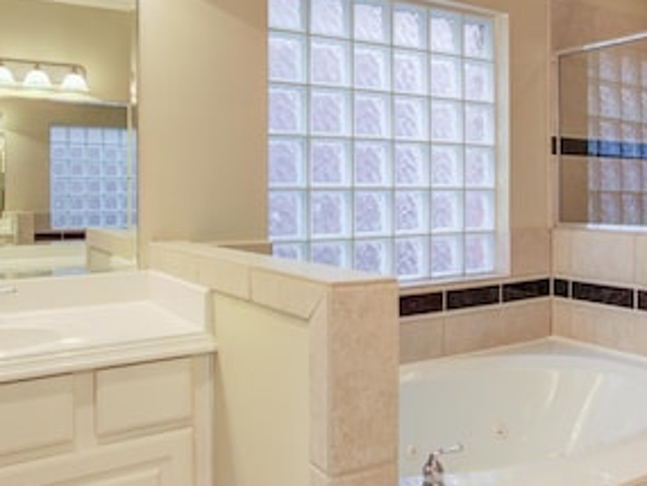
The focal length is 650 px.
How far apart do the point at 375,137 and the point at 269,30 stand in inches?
23.8

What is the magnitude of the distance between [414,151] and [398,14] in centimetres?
56

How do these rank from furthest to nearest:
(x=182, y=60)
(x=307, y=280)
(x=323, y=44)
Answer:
(x=323, y=44) → (x=182, y=60) → (x=307, y=280)

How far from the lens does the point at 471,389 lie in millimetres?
2495

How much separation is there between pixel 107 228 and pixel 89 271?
0.14 m

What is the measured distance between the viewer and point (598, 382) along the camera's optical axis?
8.29 ft

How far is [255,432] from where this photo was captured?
1.47 metres

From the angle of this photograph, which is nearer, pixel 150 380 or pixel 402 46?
pixel 150 380

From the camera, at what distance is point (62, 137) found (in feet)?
6.38

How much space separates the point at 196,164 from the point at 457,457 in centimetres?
141

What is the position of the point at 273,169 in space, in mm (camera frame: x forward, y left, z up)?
(2341, 176, 271)

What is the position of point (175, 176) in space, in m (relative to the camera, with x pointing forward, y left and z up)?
(2.04, 0.46, 0.21)

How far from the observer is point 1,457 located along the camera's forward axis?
1.41 m

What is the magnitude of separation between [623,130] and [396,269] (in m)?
1.27

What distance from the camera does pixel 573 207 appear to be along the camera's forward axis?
9.64ft

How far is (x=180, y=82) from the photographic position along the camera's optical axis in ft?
6.65

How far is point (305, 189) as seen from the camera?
7.90 ft

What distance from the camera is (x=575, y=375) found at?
256cm

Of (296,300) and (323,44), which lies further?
(323,44)

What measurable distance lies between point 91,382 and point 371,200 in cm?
138

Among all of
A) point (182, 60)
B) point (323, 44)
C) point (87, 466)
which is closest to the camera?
point (87, 466)

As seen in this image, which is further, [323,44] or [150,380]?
[323,44]

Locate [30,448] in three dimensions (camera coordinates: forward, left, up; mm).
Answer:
(1436, 613, -427)
